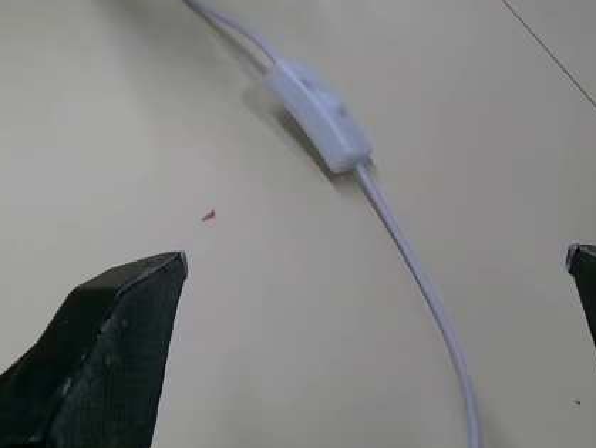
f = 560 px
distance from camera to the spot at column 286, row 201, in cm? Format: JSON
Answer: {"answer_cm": 25.0}
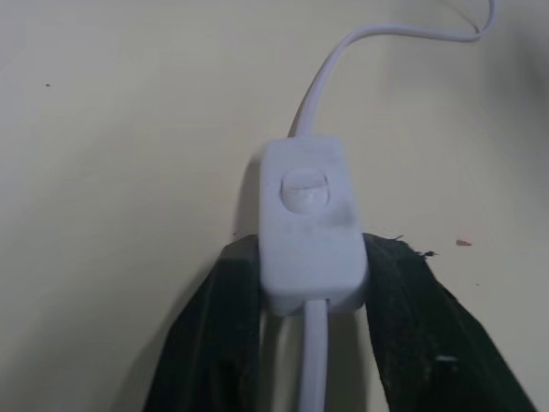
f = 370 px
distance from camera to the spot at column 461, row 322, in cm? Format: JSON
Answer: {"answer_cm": 6.5}
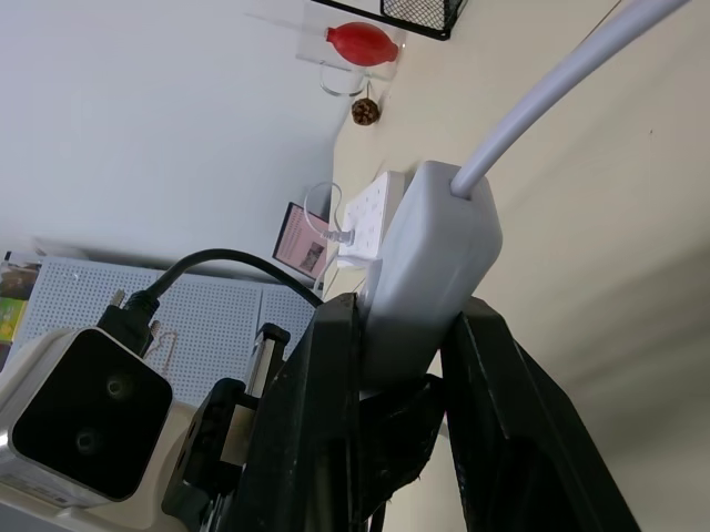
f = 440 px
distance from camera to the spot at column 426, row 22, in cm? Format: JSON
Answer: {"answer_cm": 40.0}
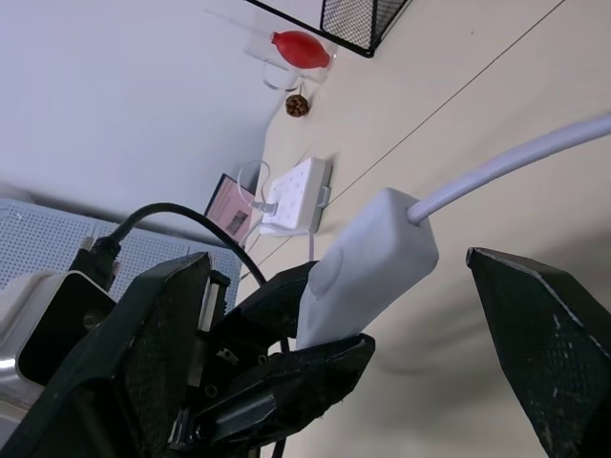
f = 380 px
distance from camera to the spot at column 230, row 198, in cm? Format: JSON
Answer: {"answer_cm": 91.6}
